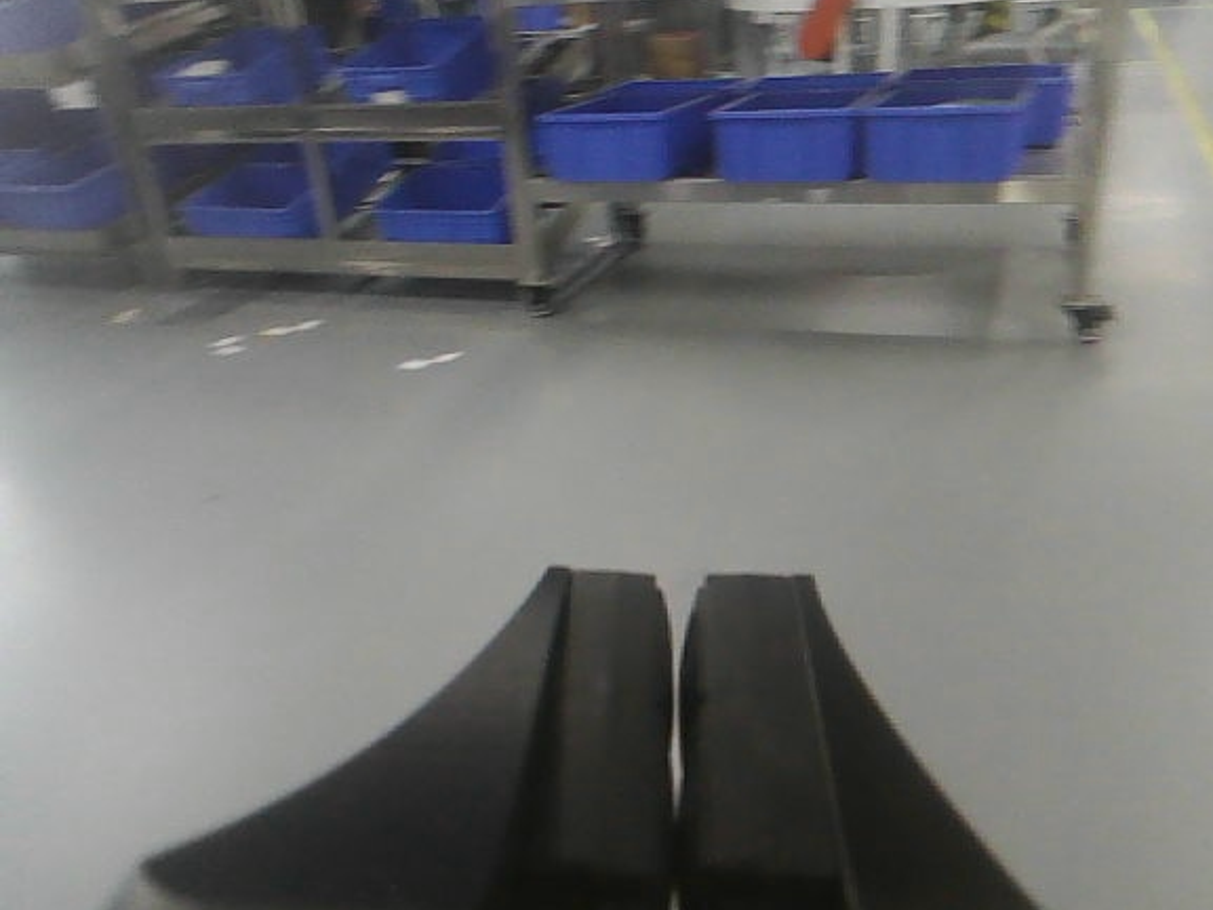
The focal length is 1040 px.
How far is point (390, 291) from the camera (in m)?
3.19
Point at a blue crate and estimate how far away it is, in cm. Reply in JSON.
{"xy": [933, 131], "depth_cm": 228.7}
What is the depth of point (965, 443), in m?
2.02
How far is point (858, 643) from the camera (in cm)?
152.0
